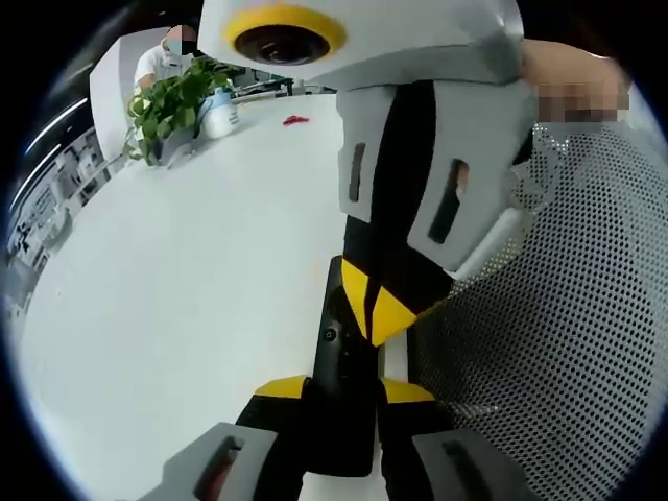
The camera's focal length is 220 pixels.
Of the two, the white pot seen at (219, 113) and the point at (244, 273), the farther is the white pot seen at (219, 113).
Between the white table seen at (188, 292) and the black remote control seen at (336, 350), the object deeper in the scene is the white table.
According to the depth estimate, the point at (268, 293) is 18.0 cm from the camera.
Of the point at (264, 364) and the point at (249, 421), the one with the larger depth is the point at (264, 364).
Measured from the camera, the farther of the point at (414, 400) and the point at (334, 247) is the point at (334, 247).
